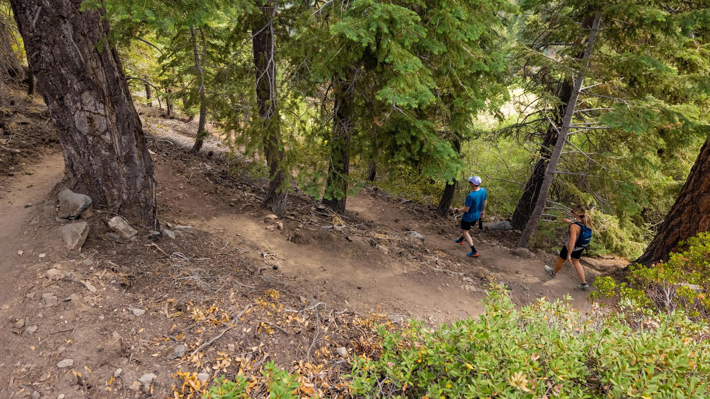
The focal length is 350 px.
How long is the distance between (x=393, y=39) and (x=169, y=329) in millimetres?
4272

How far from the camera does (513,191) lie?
13.1 metres

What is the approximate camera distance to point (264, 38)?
676 cm

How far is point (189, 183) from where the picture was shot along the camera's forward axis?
7.83 m

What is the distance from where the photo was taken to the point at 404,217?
11165 mm

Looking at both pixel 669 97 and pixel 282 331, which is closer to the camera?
pixel 282 331

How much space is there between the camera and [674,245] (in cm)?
626

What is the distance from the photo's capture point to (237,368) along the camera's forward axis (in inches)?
119

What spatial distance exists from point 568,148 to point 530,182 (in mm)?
1318

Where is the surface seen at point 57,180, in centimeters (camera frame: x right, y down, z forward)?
(-488, -32, 585)

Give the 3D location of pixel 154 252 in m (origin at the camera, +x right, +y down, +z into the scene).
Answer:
(-2.54, 0.67, 4.49)

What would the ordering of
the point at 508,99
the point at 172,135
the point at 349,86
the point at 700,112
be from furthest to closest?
the point at 172,135
the point at 700,112
the point at 349,86
the point at 508,99

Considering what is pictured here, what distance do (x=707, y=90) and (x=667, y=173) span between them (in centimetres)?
402

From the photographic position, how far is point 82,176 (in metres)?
4.39

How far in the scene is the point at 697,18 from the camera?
18.9ft

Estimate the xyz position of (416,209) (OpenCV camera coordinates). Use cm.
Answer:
(213, 35, 1215)

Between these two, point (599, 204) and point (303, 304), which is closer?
point (303, 304)

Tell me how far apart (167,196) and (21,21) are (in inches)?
144

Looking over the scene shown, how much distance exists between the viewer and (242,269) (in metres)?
4.94

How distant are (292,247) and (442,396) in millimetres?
4315

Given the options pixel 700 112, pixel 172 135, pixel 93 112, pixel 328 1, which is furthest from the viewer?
pixel 172 135

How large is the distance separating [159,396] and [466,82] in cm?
572

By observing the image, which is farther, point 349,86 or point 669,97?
point 669,97
